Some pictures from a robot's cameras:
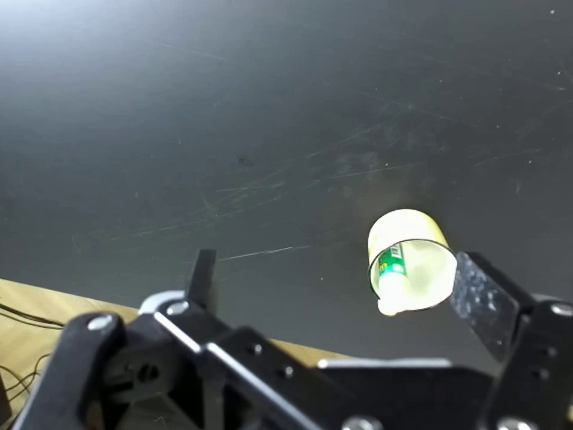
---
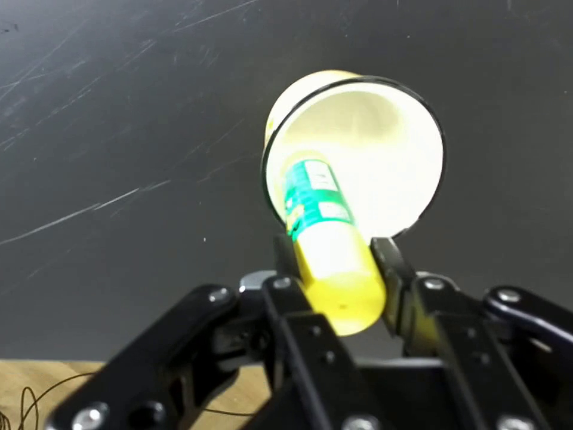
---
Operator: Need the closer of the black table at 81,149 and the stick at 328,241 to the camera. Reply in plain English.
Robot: The stick.
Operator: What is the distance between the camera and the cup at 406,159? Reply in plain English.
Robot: Roughly 27.4 centimeters from the viewpoint.
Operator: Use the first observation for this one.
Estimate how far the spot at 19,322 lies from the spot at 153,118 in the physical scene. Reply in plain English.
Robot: It's about 167.6 centimeters.
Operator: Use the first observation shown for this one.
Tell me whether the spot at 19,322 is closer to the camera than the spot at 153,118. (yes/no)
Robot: no
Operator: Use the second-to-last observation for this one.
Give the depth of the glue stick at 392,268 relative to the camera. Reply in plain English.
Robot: Close to 48.5 centimeters.
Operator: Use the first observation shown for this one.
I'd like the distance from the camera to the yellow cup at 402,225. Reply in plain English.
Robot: That's 49.8 centimeters.
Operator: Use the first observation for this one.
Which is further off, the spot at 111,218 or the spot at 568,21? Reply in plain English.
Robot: That would be the spot at 111,218.
